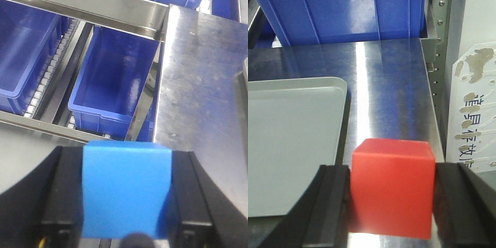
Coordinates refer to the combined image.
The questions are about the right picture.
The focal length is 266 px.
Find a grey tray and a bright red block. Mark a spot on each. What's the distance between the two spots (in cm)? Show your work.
Grey tray: pixel (273, 146), depth: about 36.8 cm
Bright red block: pixel (392, 186), depth: about 10.1 cm
Gap in the image plane: about 16.4 cm
Depth gap = 36.8 - 10.1 = 26.7 cm
Straight-line distance = sqrt(gap in the image plane^2 + depth gap^2) = sqrt(16.4^2 + 26.7^2) = 31.3 cm
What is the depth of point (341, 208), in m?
0.086
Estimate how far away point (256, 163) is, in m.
0.351
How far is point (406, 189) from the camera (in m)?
0.101
